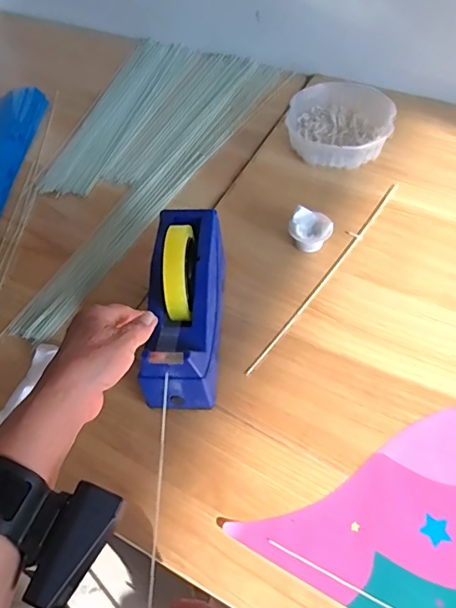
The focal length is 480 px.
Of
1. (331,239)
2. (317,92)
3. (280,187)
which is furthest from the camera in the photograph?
(317,92)

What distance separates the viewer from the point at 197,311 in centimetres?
48.1

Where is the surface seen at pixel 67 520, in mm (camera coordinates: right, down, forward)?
(-96, 130, 287)

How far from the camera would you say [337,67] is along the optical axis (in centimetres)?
86.4

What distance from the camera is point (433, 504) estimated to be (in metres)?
0.436

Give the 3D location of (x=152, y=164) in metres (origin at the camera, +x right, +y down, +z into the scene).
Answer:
(-0.117, -0.216, 0.741)

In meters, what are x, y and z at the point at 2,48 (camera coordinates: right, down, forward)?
(-0.514, -0.585, 1.095)

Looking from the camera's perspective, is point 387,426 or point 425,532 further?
point 387,426

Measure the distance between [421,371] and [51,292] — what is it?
0.452 m

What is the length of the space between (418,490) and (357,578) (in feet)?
0.319

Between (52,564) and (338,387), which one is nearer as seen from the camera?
(52,564)

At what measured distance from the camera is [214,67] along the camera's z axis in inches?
34.91

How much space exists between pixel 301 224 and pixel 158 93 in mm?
424

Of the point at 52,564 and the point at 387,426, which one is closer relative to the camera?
the point at 52,564

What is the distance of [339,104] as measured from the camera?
0.761 m

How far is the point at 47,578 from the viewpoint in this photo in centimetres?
27.3

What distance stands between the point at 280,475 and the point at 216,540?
0.275 feet

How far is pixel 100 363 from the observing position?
0.339m

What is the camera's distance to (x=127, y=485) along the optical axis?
45.3 centimetres

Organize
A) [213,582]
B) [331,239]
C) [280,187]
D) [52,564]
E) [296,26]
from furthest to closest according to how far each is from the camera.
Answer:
[296,26], [280,187], [331,239], [213,582], [52,564]

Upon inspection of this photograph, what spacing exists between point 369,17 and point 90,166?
1.715 ft

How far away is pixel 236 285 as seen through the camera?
594 millimetres

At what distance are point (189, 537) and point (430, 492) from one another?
0.225m
